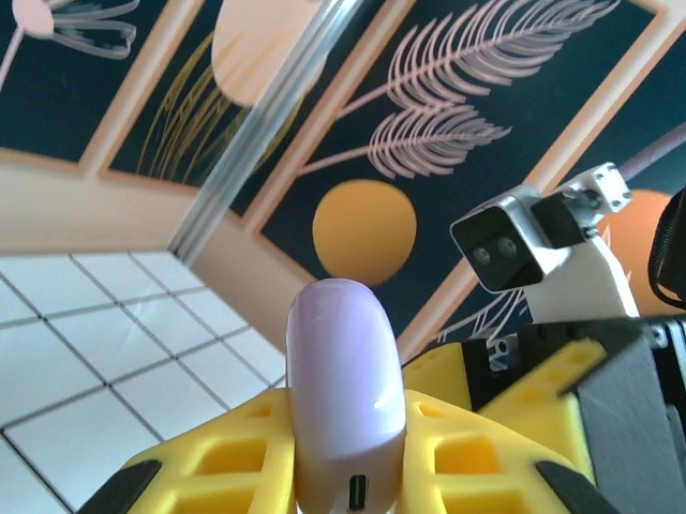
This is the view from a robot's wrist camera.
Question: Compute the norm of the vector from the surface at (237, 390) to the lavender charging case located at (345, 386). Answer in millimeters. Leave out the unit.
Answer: 495

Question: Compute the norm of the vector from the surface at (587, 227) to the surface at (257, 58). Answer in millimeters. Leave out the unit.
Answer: 599

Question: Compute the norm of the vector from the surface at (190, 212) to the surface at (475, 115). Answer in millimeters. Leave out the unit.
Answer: 513

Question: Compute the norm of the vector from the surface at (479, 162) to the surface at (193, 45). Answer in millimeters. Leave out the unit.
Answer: 438

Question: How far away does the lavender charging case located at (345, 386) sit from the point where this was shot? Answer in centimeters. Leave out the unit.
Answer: 6.9

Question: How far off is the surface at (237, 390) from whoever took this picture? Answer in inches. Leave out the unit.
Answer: 20.7

